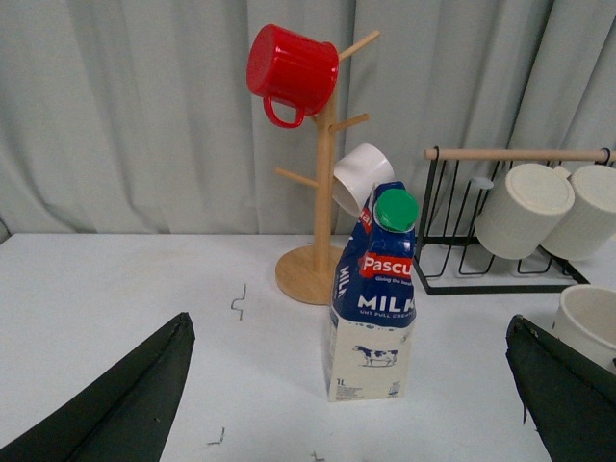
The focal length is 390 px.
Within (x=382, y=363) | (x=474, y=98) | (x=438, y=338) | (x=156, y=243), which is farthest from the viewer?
(x=156, y=243)

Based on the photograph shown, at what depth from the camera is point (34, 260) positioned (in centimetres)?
56.4

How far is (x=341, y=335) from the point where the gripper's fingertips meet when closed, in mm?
224

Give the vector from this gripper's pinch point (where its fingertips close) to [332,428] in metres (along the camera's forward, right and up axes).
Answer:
(0.246, 0.014, -0.153)

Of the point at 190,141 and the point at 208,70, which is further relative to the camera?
the point at 190,141

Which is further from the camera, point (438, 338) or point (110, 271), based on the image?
point (110, 271)

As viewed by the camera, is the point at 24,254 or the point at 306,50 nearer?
the point at 306,50

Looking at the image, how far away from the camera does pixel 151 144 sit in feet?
1.70

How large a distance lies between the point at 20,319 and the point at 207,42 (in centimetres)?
40.3

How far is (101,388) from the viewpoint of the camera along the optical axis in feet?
0.23

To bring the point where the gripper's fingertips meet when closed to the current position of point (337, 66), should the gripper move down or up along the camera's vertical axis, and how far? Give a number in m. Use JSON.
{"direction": "up", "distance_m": 0.186}

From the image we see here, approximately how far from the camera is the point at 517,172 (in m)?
0.44

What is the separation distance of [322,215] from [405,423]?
0.806 feet

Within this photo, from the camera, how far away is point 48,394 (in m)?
0.37

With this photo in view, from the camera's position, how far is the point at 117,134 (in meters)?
0.52

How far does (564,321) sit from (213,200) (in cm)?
46.4

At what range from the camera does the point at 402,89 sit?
1.590 ft

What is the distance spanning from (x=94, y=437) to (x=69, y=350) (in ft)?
1.43

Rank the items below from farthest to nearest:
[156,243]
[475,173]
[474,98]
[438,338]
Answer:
[156,243]
[475,173]
[474,98]
[438,338]

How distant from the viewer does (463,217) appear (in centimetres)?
60.8

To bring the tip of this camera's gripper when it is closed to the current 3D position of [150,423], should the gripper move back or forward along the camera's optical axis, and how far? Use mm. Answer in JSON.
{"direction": "back", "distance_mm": 22}

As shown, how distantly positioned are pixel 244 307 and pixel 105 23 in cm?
37.6

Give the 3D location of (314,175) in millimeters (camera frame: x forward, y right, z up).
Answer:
(553, 9, 88)

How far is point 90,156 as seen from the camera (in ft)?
1.74

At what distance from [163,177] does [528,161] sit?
0.50 m

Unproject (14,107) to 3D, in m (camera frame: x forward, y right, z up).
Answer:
(0.499, -0.384, 0.170)

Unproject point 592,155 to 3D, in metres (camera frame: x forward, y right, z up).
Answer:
(0.491, 0.367, 0.105)
